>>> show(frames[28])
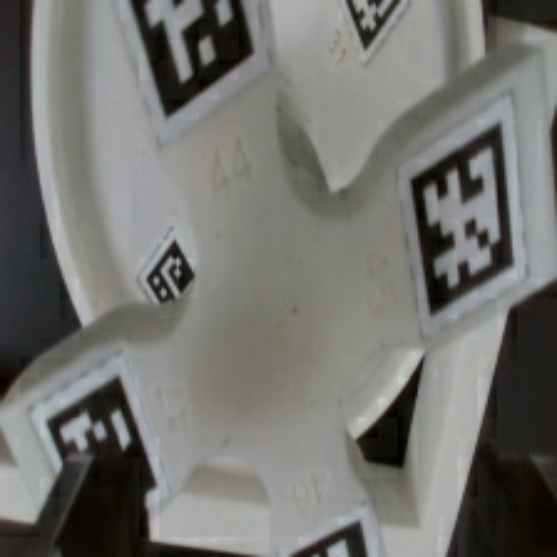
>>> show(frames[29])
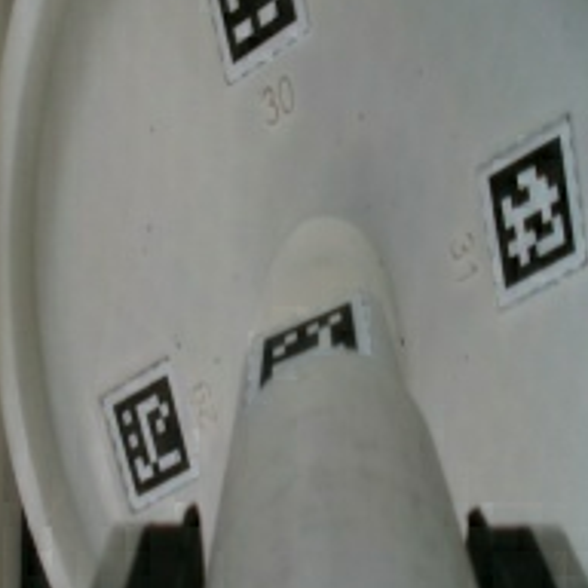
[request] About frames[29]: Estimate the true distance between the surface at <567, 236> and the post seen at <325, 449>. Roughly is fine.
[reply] Looks like 10 centimetres.
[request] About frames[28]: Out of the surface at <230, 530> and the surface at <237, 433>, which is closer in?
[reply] The surface at <237, 433> is closer to the camera.
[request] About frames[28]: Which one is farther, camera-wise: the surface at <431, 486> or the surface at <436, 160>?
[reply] Farther: the surface at <431, 486>
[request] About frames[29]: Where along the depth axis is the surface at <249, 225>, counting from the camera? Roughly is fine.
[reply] Around 15 centimetres.
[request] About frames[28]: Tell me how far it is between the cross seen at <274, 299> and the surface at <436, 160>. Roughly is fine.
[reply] Around 4 centimetres.
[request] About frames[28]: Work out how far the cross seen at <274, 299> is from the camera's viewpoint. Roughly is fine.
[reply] The depth is 8 centimetres.
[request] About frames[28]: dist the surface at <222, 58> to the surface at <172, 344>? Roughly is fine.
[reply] roughly 4 centimetres
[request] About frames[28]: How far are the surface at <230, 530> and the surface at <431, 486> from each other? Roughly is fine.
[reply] ~11 centimetres
